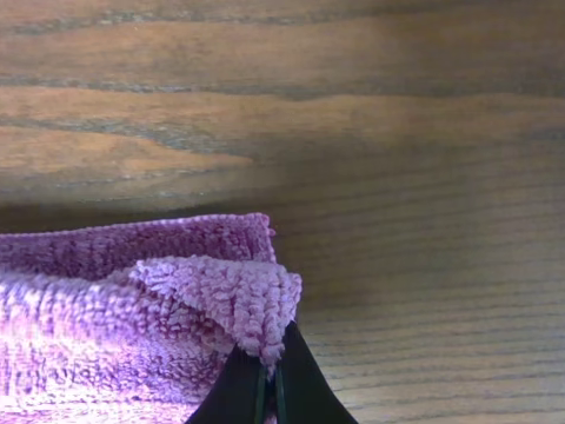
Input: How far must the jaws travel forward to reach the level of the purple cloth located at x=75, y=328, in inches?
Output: 0.6 in
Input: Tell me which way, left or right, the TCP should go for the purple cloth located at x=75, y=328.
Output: left
